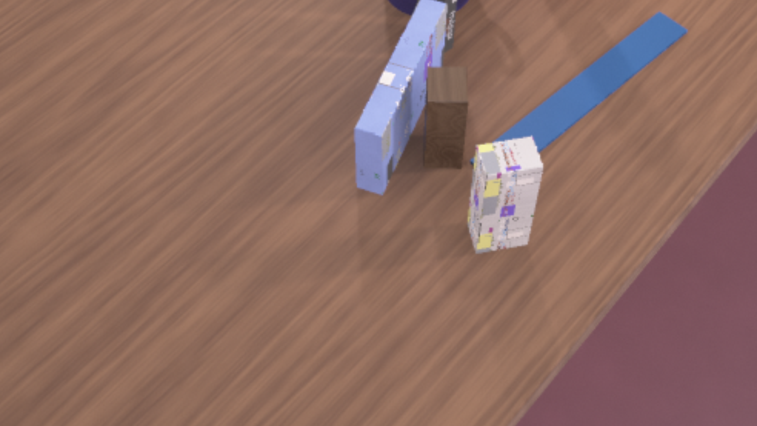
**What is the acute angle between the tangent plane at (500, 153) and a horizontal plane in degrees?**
0

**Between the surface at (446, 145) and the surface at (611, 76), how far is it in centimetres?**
19.2

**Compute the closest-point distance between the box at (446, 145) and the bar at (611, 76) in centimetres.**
0.7

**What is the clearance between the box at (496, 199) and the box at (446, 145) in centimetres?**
5.7

